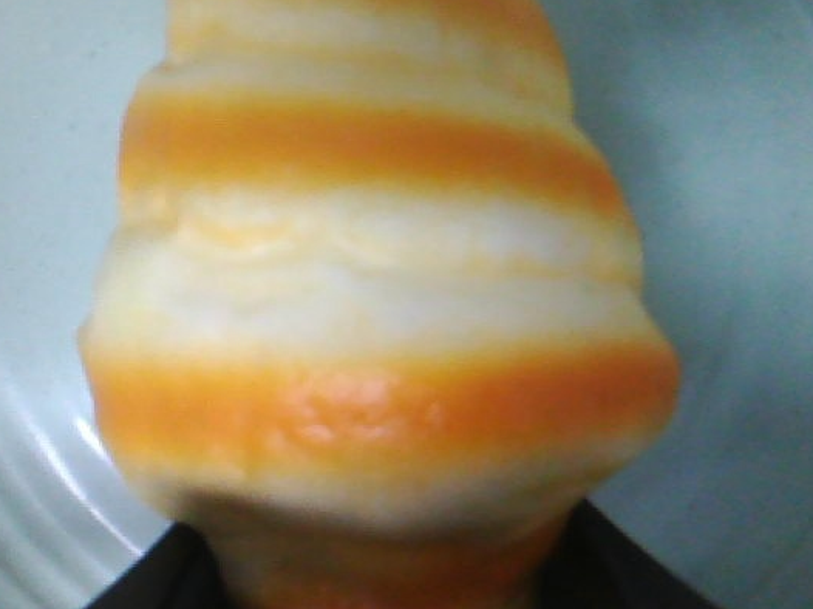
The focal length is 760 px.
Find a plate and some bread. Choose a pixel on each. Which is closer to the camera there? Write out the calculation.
Plate: at (724, 91), depth: about 12.3 cm
Bread: at (373, 347), depth: about 7.7 cm
Compare the depths: 7.7 < 12.3
Answer: bread
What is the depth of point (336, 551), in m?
0.084
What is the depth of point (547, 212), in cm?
8.4
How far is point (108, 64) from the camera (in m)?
0.127
